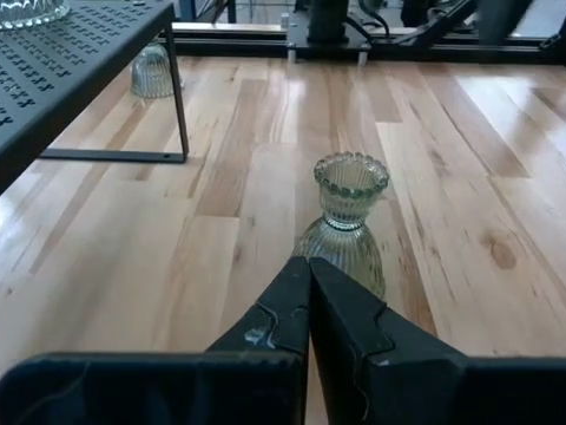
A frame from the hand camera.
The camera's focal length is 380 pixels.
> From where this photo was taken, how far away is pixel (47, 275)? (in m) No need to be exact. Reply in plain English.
Relative to the camera, pixel (47, 275) sits at a depth of 0.26 metres.
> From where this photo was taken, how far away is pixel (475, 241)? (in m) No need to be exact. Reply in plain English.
Relative to the camera, pixel (475, 241) sits at a depth of 0.30 metres.
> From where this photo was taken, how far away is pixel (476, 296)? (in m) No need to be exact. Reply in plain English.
Relative to the camera, pixel (476, 296) sits at a depth of 0.26 metres.
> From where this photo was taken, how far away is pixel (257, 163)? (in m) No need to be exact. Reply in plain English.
Relative to the camera, pixel (257, 163) sits at a depth of 0.37 metres.
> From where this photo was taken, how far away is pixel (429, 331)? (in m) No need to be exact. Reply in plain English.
Relative to the camera, pixel (429, 331) sits at a depth of 0.23 metres.
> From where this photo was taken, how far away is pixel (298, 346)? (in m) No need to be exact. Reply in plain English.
Relative to the camera, pixel (298, 346) sits at a depth of 0.06 metres.
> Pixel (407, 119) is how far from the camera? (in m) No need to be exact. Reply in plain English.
Pixel (407, 119) lies at roughly 0.45 metres from the camera.
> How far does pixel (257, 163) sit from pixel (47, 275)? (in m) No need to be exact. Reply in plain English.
A string stretched from pixel (47, 275) to pixel (257, 163) would measure 0.20 metres.
